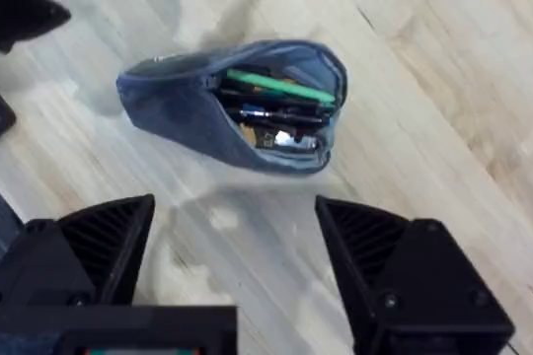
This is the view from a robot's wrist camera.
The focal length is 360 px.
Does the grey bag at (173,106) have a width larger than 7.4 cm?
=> Yes.
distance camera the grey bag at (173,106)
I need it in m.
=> 0.344 m.
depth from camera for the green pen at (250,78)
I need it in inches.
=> 14.3 in.
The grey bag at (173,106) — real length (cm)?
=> 22.1 cm.
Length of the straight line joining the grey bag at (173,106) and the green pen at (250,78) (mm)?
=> 83 mm.
